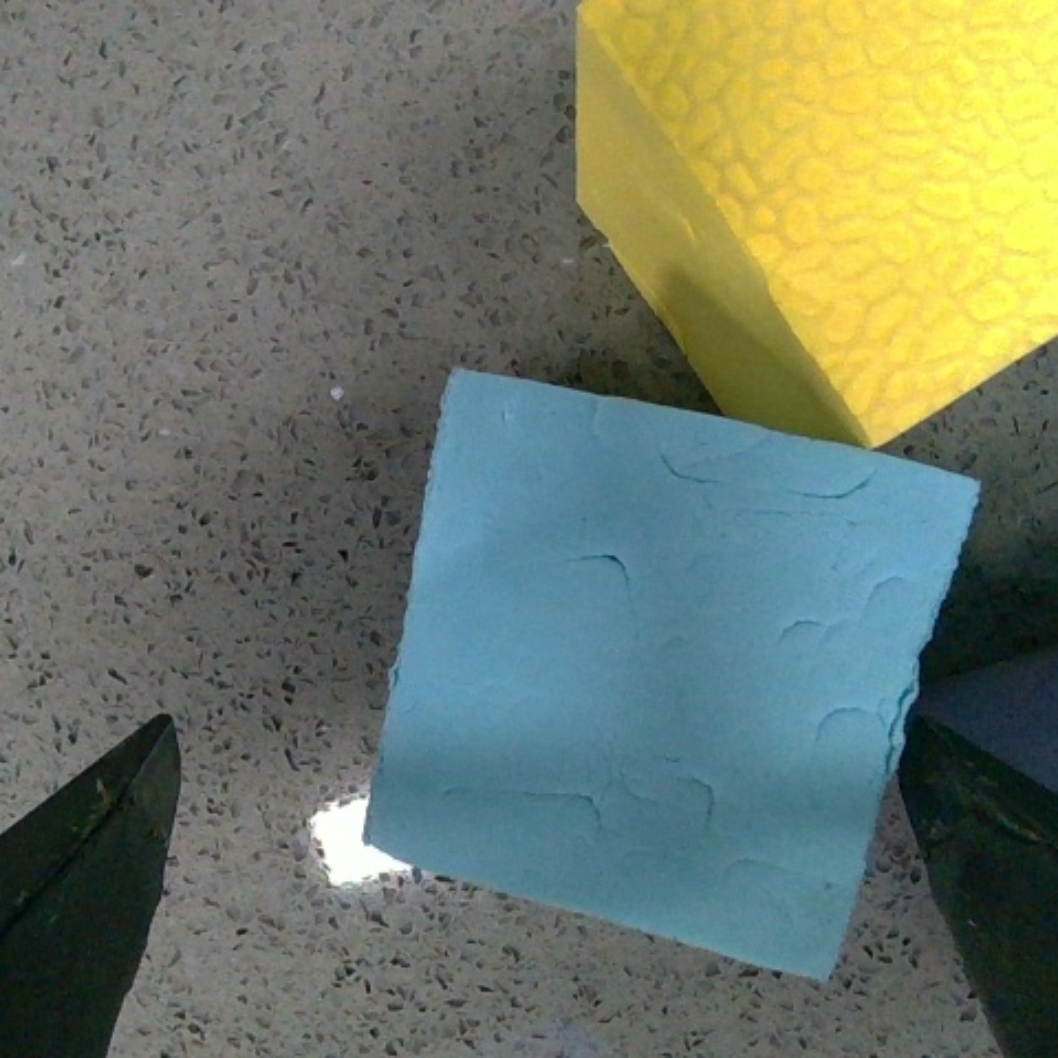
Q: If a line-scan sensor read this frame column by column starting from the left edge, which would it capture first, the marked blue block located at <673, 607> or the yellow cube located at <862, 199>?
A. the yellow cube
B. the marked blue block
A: B
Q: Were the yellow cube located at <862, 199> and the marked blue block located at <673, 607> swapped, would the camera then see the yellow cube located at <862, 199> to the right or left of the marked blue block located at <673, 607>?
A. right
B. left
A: B
